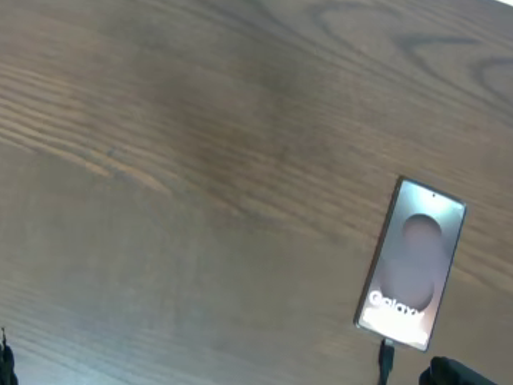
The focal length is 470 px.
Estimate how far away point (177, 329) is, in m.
0.433
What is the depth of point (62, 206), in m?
0.441
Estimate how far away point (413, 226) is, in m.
0.476
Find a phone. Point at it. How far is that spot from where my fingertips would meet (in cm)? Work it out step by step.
Where the fingertips would meet: at (221, 384), depth ≈ 9.5 cm
Phone: at (420, 231), depth ≈ 47.6 cm
Forward = object depth − fingertip depth = 47.6 − 9.5 = 38.1 cm
Right of the fingertips ≈ 20.1 cm
Down from the fingertips ≈ -2.2 cm
Total distance = √(forward² + right² + down²) = √(38.1² + 20.1² + (-2.2)²) = 43.1 cm
